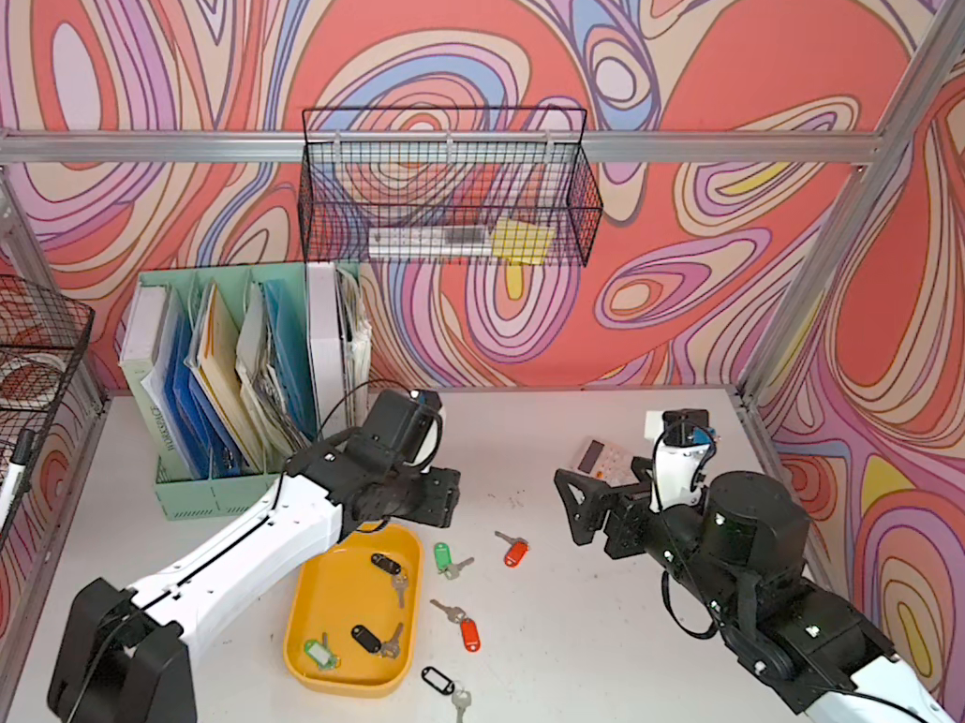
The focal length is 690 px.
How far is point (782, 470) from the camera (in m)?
1.174
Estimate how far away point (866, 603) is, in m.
0.978
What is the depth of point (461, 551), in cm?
101.3
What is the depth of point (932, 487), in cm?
84.5
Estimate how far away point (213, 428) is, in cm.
98.6
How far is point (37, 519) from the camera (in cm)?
107.8
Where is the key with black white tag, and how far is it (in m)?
(430, 674), 0.902 m
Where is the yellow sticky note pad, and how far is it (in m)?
(513, 239), 0.931 m
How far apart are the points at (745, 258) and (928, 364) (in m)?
0.314
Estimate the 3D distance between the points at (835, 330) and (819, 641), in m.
0.733
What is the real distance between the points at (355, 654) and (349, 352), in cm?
40.5
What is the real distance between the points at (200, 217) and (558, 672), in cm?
82.0
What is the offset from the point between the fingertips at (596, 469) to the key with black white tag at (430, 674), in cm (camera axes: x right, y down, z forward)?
-16.3, 27.3, 18.3
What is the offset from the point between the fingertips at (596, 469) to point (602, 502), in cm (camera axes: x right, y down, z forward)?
-2.2, 2.8, -9.4
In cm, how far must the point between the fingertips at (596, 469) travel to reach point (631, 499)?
10.7
